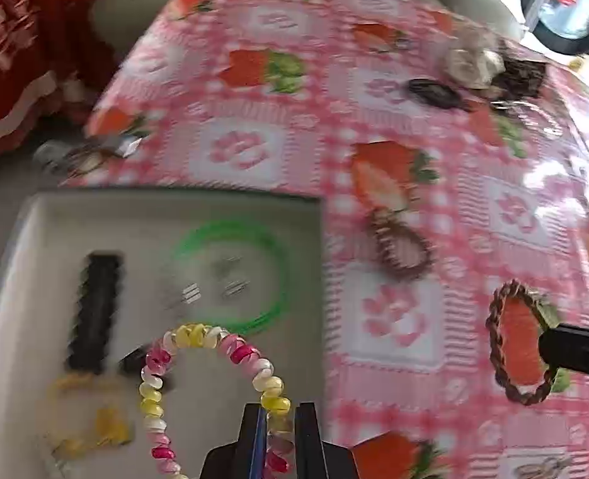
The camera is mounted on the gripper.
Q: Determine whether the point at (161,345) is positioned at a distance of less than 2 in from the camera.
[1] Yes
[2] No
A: 2
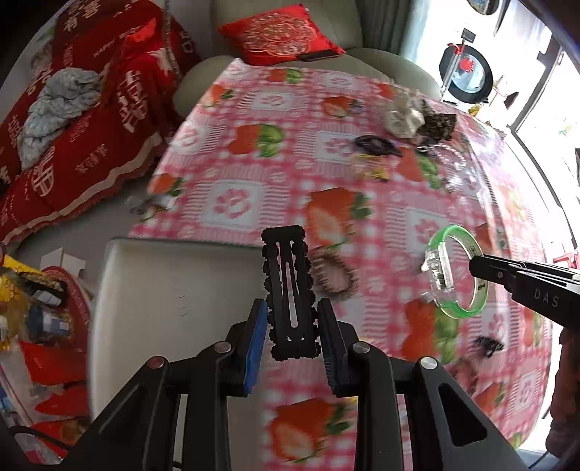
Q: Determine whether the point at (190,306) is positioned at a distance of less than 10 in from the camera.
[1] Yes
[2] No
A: 1
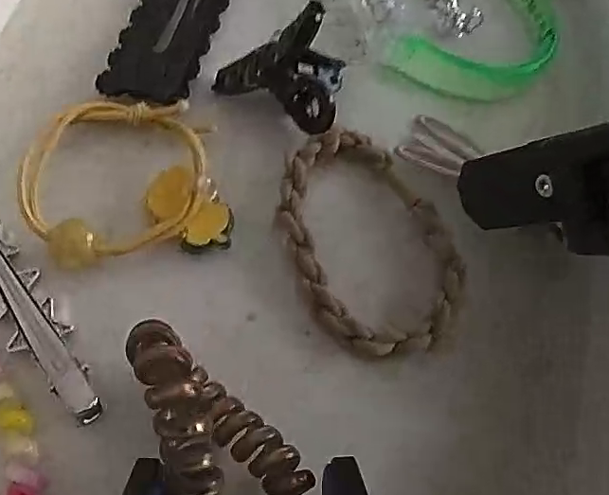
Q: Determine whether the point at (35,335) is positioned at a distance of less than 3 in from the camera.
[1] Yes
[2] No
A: 2
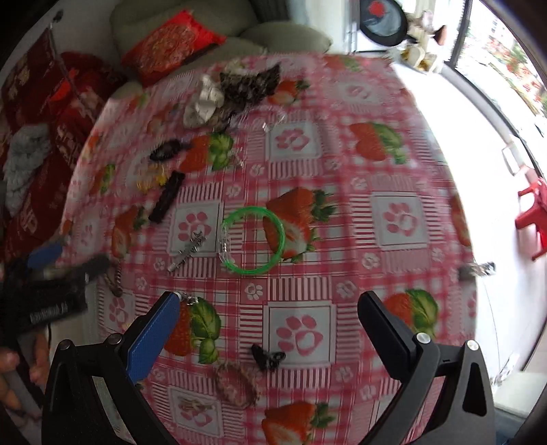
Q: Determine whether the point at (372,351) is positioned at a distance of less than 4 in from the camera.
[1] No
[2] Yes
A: 1
